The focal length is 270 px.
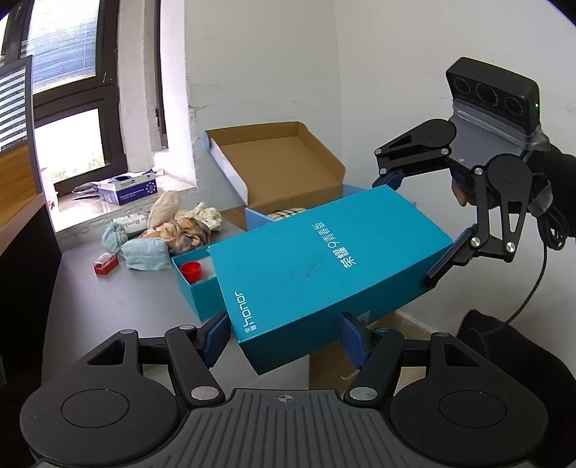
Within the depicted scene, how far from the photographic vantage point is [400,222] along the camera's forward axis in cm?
18.1

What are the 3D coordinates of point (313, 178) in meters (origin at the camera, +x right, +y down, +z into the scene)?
(0.079, -0.204, 0.734)

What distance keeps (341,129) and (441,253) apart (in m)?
0.923

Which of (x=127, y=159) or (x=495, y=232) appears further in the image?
(x=127, y=159)

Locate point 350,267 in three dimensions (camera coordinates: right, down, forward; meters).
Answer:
(0.039, 0.010, 0.160)

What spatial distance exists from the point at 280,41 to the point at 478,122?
2.495 ft

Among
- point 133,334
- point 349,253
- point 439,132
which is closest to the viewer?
point 133,334

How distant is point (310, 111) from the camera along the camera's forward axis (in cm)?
83.8

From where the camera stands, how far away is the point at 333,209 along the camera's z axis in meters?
0.204

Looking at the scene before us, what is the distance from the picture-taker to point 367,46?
0.702m

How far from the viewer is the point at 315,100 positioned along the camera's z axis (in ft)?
2.734

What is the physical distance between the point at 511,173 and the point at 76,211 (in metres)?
0.973

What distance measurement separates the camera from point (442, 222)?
76.3 centimetres

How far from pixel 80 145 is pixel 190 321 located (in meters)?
1.432

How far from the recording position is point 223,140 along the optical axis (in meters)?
0.689

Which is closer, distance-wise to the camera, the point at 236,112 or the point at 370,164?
the point at 236,112

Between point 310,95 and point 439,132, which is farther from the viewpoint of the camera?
point 310,95

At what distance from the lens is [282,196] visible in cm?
65.3

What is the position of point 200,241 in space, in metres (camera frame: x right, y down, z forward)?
(-0.148, -0.017, 0.455)

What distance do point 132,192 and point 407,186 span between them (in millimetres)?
850

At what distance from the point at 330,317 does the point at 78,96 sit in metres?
1.626

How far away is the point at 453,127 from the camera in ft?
0.648

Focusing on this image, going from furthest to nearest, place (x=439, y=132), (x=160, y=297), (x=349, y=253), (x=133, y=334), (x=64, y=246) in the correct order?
(x=64, y=246) > (x=160, y=297) > (x=439, y=132) > (x=349, y=253) > (x=133, y=334)
